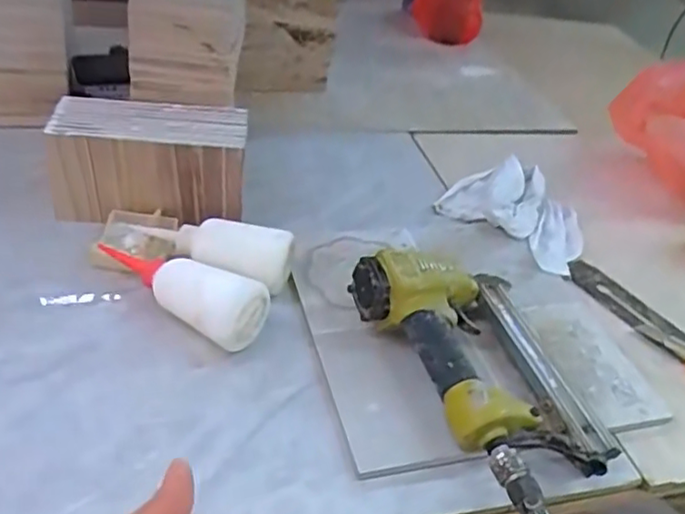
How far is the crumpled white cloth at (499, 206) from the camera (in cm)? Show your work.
Edges: (452, 185), (580, 255)
True size ≈ 18.2 cm
Apparent size = √((580 − 452)² + (255 − 185)²) = 146 px
Focal length ≈ 630 px
Distance from the camera = focal length × true size ÷ apparent size = 630 × 18.2 ÷ 146 = 78.5 cm
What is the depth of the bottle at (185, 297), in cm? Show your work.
Edges: (96, 245), (270, 303)
True size ≈ 17.2 cm
Apparent size = √((270 − 96)² + (303 − 245)²) = 183 px
Distance from the camera = focal length × true size ÷ apparent size = 630 × 17.2 ÷ 183 = 59.2 cm
